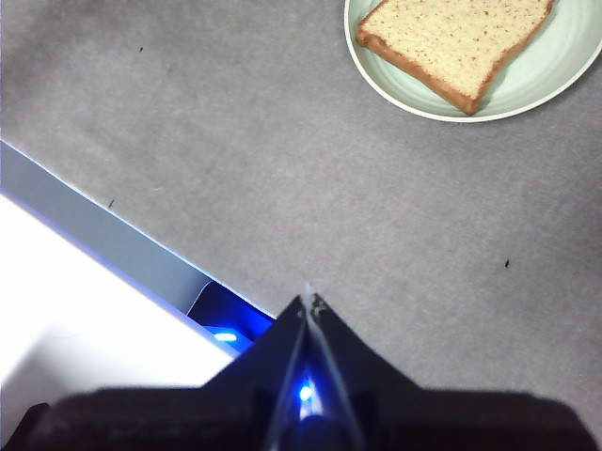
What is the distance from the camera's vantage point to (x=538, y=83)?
328mm

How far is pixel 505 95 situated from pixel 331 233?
6.89 inches

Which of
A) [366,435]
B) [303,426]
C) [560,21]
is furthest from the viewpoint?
[560,21]

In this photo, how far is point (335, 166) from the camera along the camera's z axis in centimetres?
35.9

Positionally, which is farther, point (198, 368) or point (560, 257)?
point (198, 368)

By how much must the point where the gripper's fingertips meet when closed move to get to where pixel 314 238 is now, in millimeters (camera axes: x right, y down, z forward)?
(5, -14, 220)

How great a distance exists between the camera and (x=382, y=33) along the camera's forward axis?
1.115ft

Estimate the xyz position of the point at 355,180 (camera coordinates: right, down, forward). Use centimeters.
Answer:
(3.9, -3.6, 35.3)

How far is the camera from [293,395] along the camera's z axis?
10.1cm

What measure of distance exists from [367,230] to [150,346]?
8.30 inches

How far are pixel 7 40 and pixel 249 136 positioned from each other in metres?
0.320

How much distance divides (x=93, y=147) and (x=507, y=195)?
37.8cm

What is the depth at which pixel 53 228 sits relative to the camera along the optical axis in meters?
0.412

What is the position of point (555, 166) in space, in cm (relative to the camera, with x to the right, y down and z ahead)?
(18.6, -4.3, 32.0)

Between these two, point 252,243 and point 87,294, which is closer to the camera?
point 252,243

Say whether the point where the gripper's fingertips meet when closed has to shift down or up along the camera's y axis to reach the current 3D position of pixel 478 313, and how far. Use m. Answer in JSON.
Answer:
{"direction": "down", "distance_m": 0.040}

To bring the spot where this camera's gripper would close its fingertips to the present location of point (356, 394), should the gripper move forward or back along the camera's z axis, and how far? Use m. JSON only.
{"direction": "back", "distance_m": 0.060}

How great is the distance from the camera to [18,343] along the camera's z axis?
39.9 centimetres

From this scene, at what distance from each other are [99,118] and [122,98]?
31 mm

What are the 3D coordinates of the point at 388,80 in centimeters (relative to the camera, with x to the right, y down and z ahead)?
(6.7, -12.1, 35.6)

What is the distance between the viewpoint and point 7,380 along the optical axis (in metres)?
0.395

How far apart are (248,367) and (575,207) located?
0.310 m

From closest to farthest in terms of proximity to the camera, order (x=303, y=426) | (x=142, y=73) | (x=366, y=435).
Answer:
1. (x=366, y=435)
2. (x=303, y=426)
3. (x=142, y=73)

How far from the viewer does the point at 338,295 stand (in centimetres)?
34.2

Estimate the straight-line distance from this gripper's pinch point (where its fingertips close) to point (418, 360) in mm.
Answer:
218

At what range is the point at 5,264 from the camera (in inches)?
16.45

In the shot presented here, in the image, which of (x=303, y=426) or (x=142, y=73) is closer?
(x=303, y=426)
